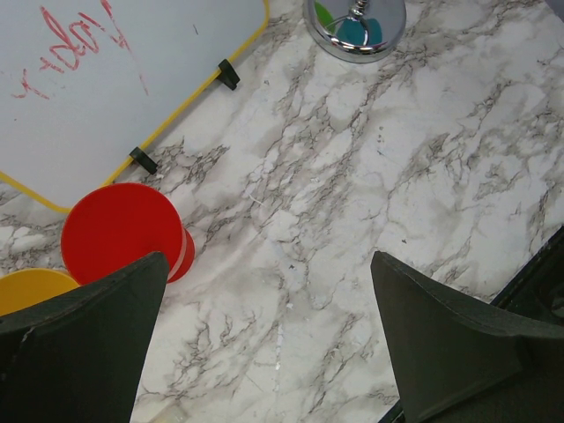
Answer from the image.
- With the camera looking straight north, which compass direction, east or west, leads from the yellow cup @ (24, 288) toward the red cup @ (122, 222)?
A) east
B) west
- A
- After a horizontal flip of the picture, which one should I tell a viewer is the leftmost, the red cup @ (122, 222) or the yellow cup @ (24, 288)?
A) the yellow cup
B) the red cup
- B
- A scanner reads this picture one horizontal line at a time, beginning with the bottom line. Which of the yellow cup @ (24, 288) or the red cup @ (122, 222) does it reach first?
A) the red cup
B) the yellow cup
- B
